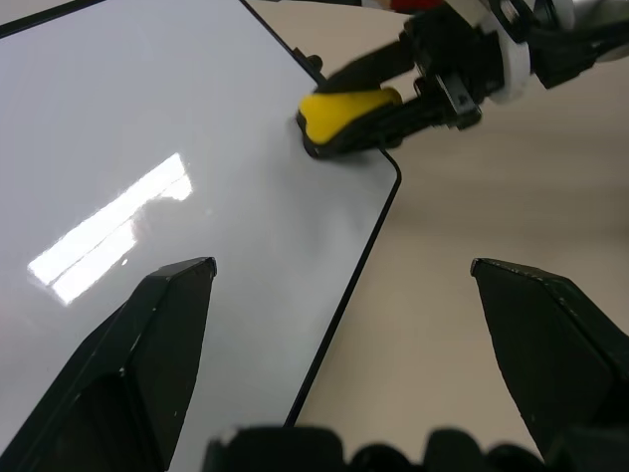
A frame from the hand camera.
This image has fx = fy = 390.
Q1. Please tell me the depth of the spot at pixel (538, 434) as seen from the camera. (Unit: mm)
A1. 73

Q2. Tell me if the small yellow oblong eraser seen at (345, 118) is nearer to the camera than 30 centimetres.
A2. Yep.

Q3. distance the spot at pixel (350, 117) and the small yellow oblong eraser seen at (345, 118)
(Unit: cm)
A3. 0.3

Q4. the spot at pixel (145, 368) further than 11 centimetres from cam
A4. Nope.

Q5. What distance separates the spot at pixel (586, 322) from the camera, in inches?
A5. 2.6

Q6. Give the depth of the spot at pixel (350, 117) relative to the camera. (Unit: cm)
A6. 22.5

